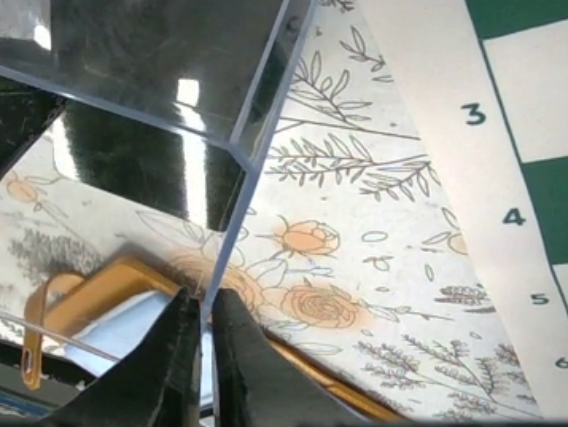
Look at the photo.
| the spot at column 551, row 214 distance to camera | 18.3 cm |
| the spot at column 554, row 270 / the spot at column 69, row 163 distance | 15.1 cm |
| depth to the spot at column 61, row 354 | 34.7 cm |
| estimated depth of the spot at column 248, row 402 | 8.5 cm |
